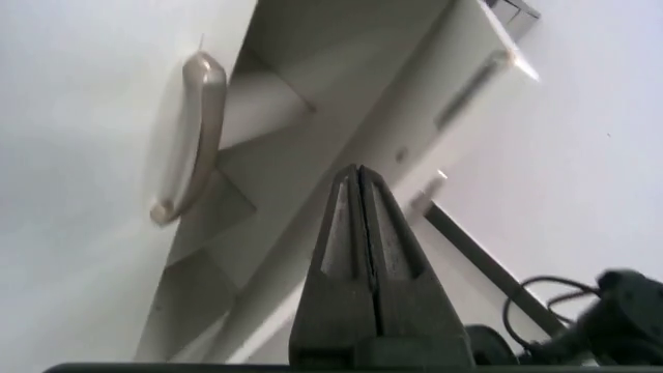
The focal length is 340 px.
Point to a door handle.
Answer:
(211,112)

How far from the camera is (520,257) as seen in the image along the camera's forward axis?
1.04 metres

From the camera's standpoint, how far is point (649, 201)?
843mm
